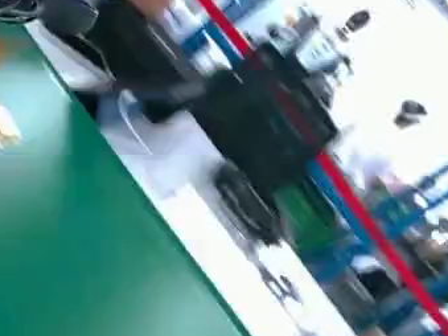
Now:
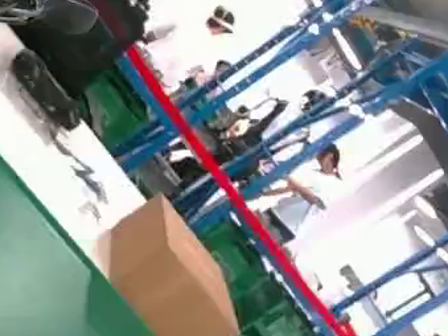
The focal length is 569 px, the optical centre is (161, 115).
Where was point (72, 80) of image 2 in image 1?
[262, 186]
